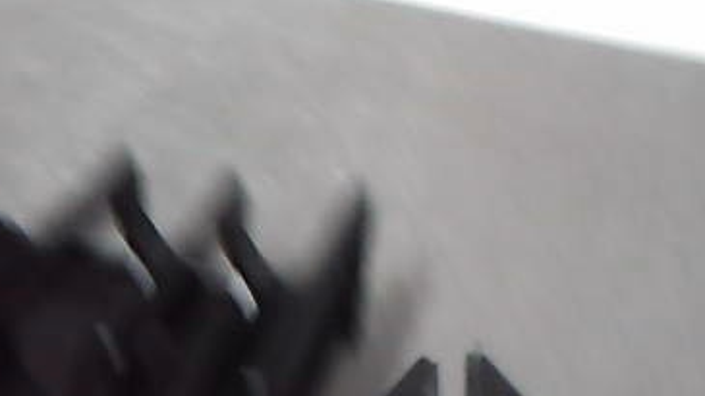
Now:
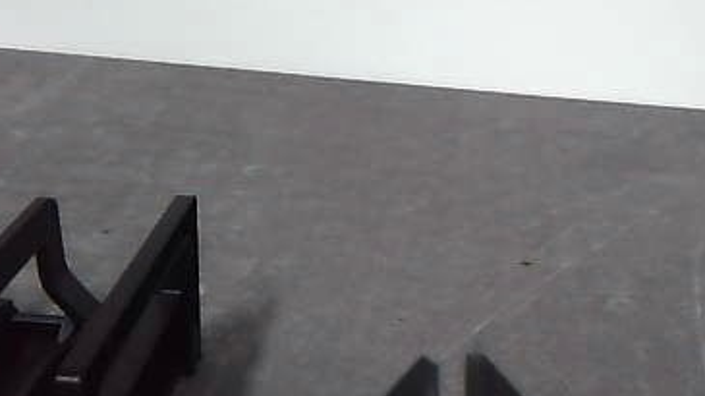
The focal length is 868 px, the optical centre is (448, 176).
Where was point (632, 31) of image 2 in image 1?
out of view
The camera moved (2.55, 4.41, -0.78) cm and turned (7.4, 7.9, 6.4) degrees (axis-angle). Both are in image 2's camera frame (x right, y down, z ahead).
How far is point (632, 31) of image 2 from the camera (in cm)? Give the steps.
Same point in image 1: out of view, so can't triangulate
Depth ~ 71.8 cm
